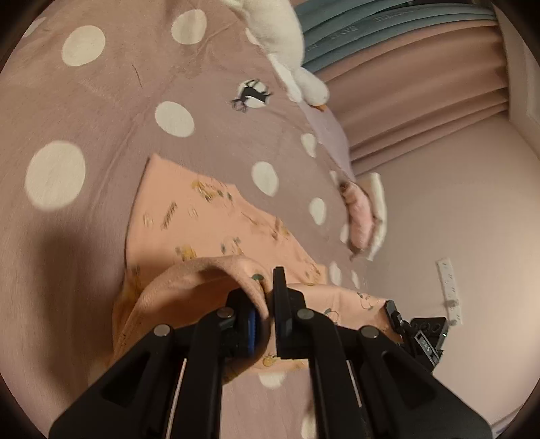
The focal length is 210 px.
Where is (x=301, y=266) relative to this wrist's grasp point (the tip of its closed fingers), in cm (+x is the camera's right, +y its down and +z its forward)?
(5.6, 4.6, 23.6)

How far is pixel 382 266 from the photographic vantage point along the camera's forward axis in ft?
3.727

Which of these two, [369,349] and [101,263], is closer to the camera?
[369,349]

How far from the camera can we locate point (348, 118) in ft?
3.755

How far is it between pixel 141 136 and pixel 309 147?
1.296 ft

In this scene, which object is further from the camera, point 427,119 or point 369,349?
point 427,119

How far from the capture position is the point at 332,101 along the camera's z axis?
1.051m

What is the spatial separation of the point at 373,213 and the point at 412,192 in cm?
88.0

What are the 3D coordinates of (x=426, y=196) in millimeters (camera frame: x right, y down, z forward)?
(1049, -172, 1103)

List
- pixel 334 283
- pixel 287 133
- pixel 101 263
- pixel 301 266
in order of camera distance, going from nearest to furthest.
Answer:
pixel 101 263
pixel 301 266
pixel 287 133
pixel 334 283

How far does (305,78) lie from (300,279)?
2.378 ft

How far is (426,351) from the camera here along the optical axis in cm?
17.4

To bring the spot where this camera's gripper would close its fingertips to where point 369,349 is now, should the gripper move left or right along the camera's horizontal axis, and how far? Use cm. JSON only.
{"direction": "right", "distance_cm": 3.5}

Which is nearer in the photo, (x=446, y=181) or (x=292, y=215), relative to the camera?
(x=292, y=215)

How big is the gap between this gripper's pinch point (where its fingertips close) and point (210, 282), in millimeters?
40

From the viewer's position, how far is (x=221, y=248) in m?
0.238

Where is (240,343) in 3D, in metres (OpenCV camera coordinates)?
(-0.011, 0.045, 0.066)

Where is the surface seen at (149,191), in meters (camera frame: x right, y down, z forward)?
(-0.121, -0.029, 0.179)

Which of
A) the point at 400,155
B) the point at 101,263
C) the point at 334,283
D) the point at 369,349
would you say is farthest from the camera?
the point at 400,155

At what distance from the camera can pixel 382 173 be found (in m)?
1.402

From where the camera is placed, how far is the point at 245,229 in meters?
0.289

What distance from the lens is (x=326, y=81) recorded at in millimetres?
941

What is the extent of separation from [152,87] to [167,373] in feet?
1.033

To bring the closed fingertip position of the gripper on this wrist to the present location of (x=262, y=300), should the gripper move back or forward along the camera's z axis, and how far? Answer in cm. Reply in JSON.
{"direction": "back", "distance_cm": 4.2}

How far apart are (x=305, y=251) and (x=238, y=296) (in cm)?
34.8

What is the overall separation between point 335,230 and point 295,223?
8.46 inches

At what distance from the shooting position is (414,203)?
3.770ft
